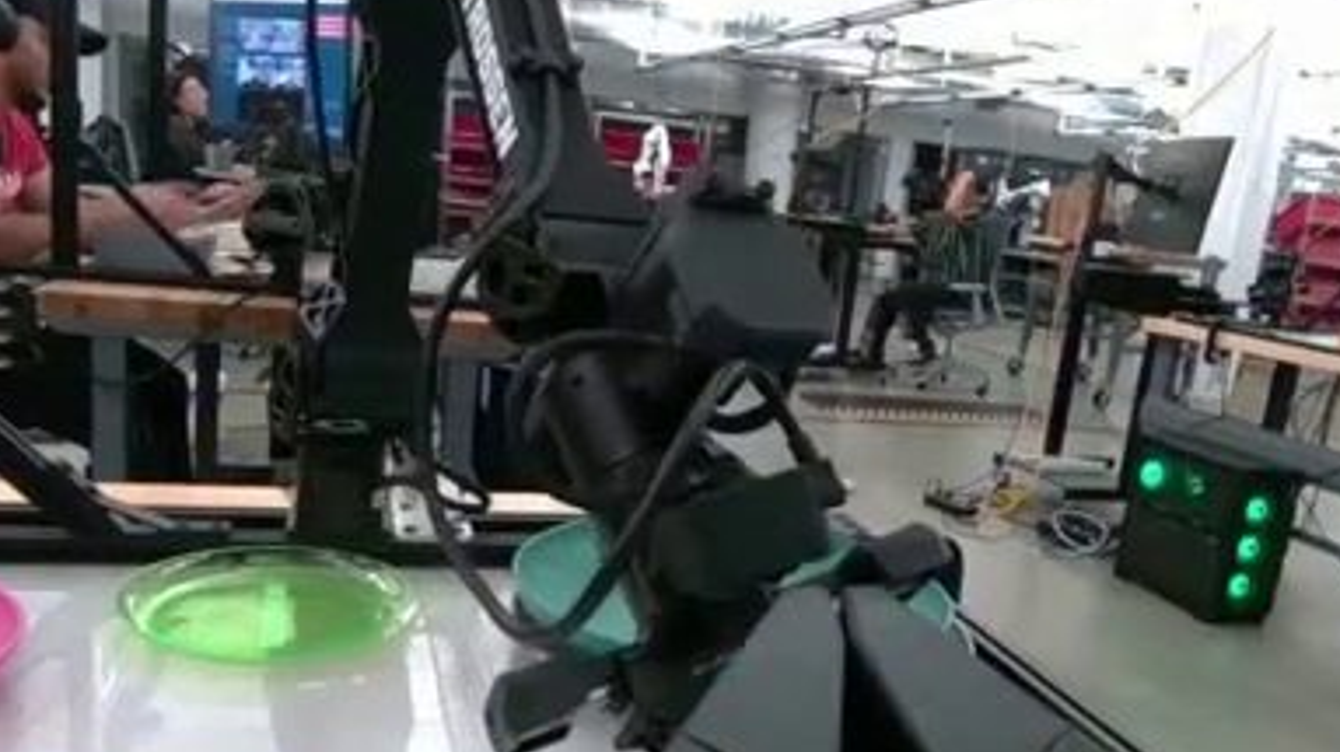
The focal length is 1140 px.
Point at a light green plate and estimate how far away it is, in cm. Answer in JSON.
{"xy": [232, 603], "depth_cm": 64.4}
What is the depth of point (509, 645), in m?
0.647
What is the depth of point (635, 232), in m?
0.476
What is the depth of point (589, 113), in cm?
50.5
